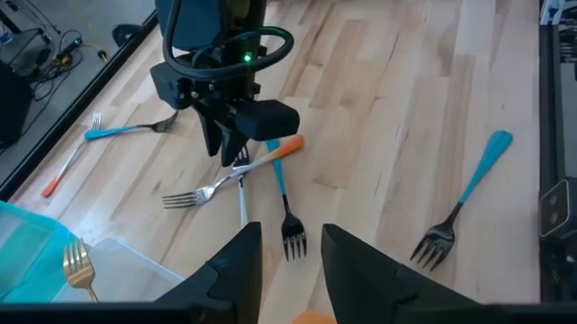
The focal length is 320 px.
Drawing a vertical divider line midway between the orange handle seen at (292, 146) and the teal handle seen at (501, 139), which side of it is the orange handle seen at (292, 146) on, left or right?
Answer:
left
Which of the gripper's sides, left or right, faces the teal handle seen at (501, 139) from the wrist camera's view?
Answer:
right
